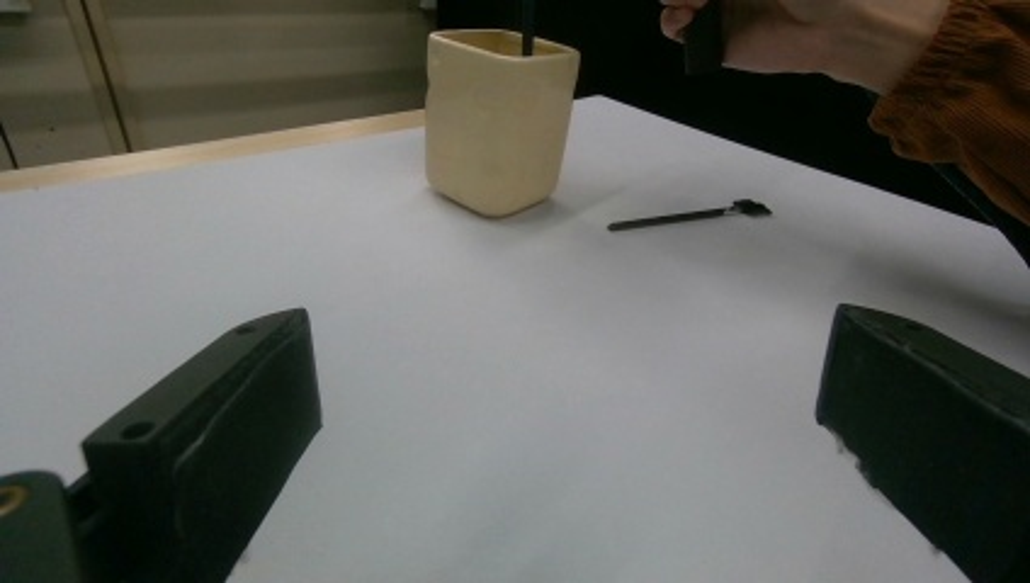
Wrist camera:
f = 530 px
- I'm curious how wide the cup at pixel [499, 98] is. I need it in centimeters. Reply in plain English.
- A grasp on the cup at pixel [499, 98] requires a jaw opening of about 9.7 cm.
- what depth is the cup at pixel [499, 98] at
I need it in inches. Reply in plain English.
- In camera coordinates, the cup at pixel [499, 98] has a depth of 12.7 in.
